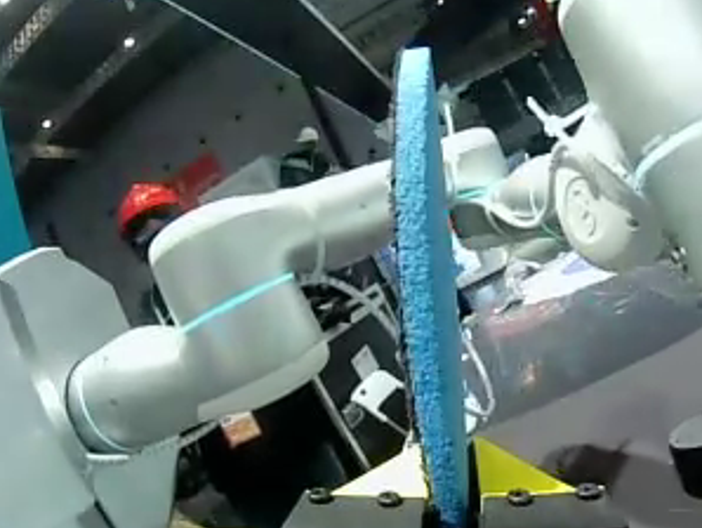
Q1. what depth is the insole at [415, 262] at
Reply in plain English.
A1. 0.3 feet or so.

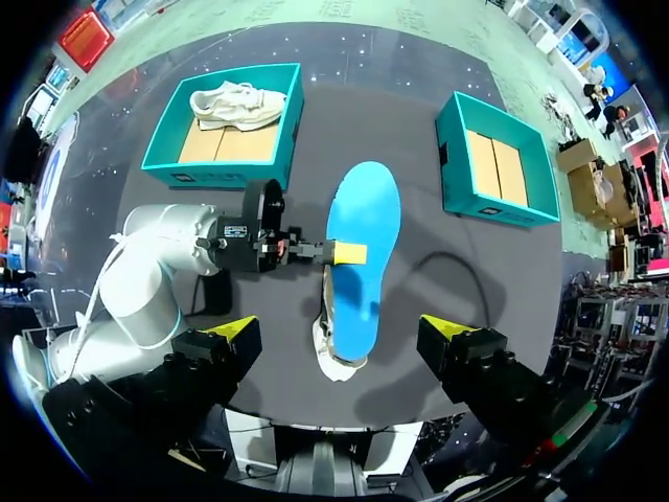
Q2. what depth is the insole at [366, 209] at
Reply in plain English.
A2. 0.9 feet or so.

